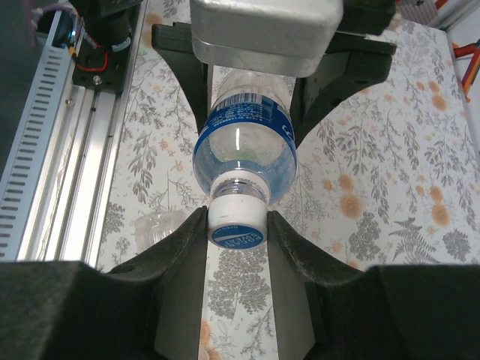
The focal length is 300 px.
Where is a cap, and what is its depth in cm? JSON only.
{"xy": [237, 215], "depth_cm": 13.2}
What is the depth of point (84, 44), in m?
0.440
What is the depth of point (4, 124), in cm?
39.0
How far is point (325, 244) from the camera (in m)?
0.465
